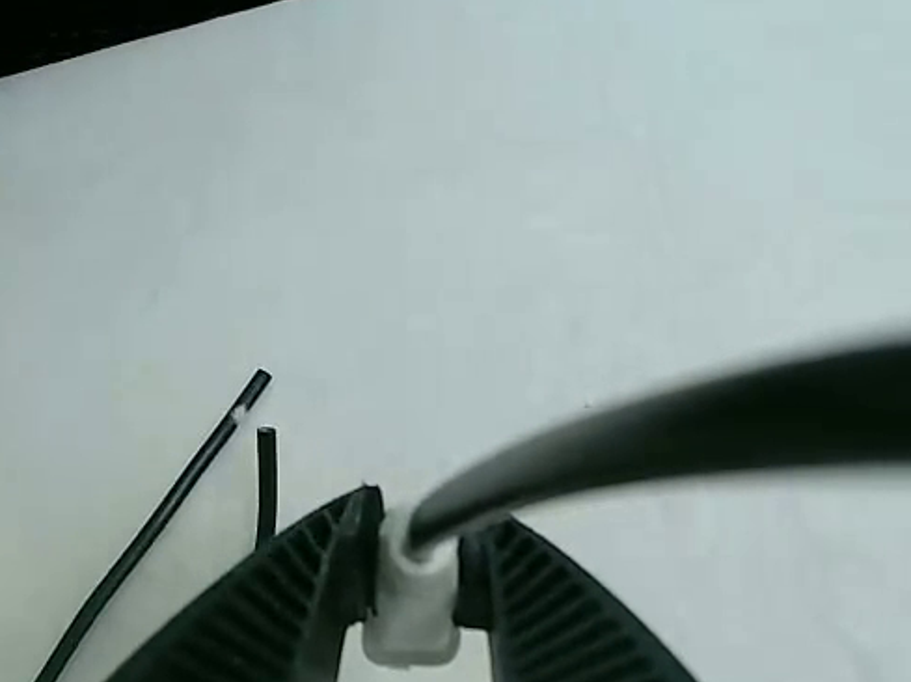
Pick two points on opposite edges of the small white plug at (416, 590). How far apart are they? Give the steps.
True size: about 1.2 cm
Opposite edges: (376, 584), (457, 597)
Apparent size = sqrt((457 - 376)^2 + (597 - 584)^2) = 82 px
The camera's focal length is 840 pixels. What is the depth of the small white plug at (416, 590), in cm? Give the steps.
Depth = focal length * true size / apparent size = 840 * 1.2 / 82 = 12.3 cm
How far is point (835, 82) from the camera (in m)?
0.284
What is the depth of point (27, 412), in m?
0.289
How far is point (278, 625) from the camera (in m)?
0.101
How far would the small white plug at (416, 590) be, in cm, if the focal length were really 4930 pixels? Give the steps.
Depth = focal length * true size / apparent size = 4930 * 1.2 / 82 = 72.1 cm
